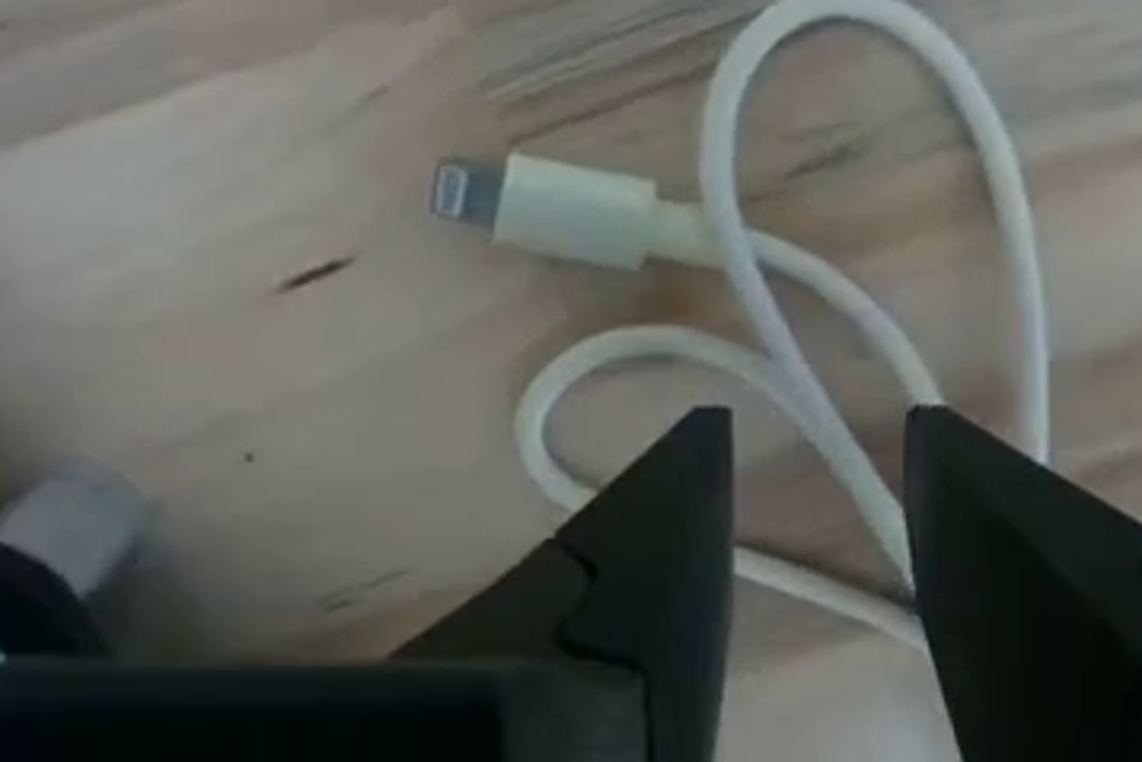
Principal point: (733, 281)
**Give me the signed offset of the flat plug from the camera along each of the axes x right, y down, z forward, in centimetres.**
(-2.0, -0.8, 10.7)

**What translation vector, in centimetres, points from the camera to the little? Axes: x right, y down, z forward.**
(1.1, 3.8, 12.6)

